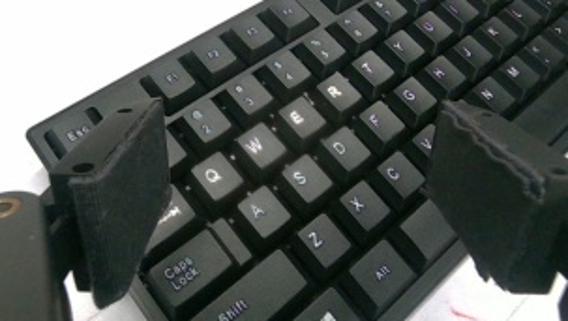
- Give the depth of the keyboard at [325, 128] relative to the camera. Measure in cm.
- The depth is 15 centimeters.
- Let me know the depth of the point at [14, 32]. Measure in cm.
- Roughly 17 centimeters from the viewpoint.
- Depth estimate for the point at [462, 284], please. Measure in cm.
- I'd estimate 15 centimeters.
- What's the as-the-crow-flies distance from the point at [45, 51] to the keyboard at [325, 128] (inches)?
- That's roughly 5 inches.
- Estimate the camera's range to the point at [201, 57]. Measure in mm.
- 152 millimeters from the camera.
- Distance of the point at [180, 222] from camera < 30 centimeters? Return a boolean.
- True
